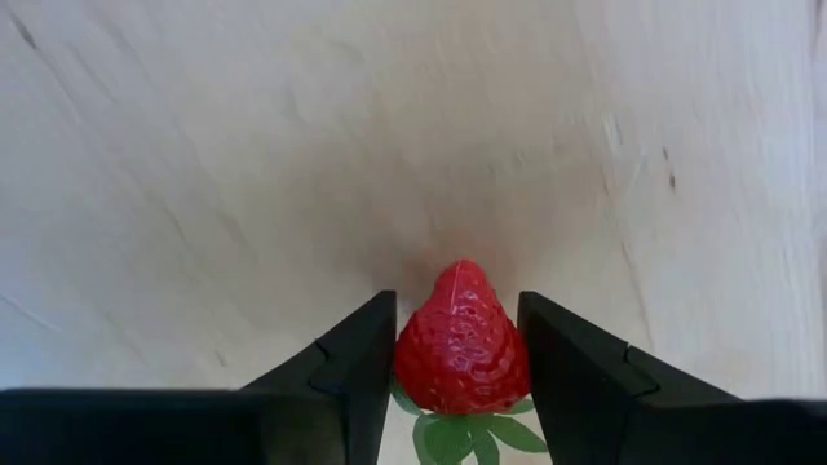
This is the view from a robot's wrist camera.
Looking at the red strawberry, how wide is it (m)?

For the red strawberry, the width is 0.027 m.

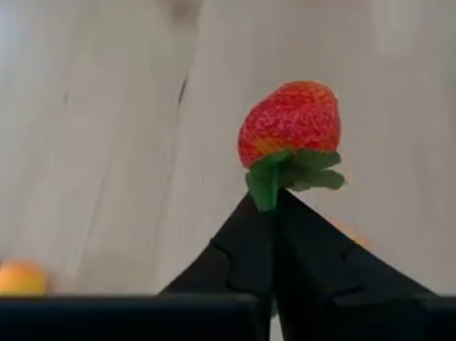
Looking at the larger strawberry near x=290, y=132, how wide is it (m)?

For the larger strawberry near x=290, y=132, the width is 0.026 m.

